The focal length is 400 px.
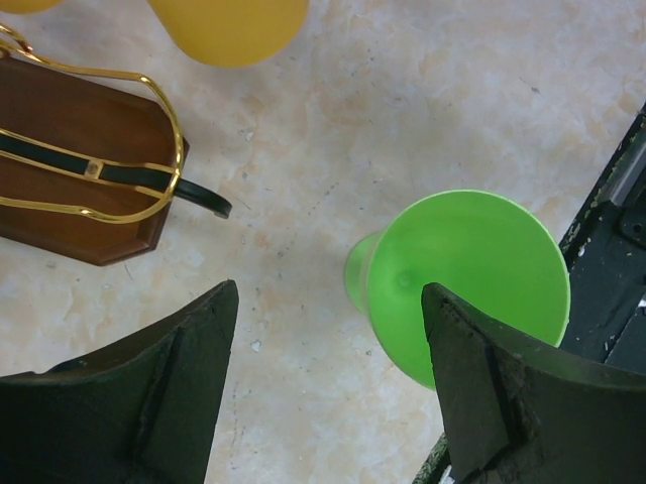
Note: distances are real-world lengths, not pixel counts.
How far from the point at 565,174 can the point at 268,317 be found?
0.273 meters

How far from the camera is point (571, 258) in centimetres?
32.3

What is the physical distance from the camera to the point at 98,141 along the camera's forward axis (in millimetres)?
304

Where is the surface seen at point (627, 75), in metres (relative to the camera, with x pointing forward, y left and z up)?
(0.334, -0.256, 0.144)

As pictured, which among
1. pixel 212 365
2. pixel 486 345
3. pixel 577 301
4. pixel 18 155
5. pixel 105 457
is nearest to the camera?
pixel 105 457

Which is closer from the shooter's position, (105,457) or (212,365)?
(105,457)

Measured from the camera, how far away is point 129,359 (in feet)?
0.260

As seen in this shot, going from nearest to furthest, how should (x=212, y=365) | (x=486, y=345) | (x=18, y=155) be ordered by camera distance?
(x=486, y=345)
(x=212, y=365)
(x=18, y=155)

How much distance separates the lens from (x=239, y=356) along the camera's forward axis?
314 millimetres

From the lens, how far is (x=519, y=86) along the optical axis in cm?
33.1

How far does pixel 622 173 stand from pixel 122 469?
0.397 m

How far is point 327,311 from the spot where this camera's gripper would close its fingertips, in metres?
0.172

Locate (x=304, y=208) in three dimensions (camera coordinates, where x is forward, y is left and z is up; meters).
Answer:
(0.321, 0.019, 0.028)

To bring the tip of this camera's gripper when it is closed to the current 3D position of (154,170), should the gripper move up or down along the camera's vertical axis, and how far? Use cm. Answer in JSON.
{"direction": "up", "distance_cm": 6.2}

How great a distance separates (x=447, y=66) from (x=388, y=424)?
0.983 ft

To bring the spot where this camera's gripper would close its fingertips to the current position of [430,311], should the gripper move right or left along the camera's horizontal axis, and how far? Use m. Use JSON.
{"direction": "right", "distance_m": 0.035}

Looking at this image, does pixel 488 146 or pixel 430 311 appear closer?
pixel 430 311

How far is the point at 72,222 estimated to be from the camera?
0.299 meters

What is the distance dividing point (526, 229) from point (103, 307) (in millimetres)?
307

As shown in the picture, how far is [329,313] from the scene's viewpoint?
1.042 feet

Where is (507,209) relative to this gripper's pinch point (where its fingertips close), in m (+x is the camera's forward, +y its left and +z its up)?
(0.014, -0.073, 0.033)

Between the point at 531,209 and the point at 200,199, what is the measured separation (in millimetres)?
261

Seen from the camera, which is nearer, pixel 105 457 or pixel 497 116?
pixel 105 457

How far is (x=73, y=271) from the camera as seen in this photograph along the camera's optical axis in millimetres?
314

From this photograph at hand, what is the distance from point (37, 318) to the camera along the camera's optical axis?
31.1 centimetres

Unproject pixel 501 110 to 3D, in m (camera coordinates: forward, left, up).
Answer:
(0.330, -0.146, 0.111)

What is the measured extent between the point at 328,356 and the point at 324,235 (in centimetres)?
9.7
